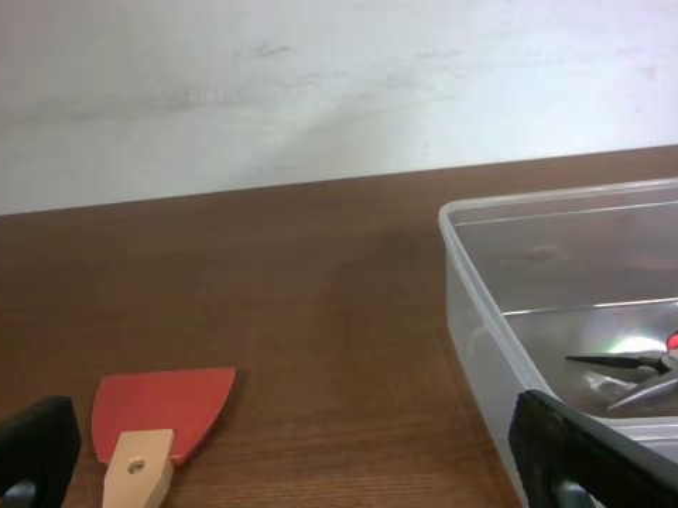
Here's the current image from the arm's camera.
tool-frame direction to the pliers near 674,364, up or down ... down
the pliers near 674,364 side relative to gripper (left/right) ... right
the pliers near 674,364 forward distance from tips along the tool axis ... 0.152m
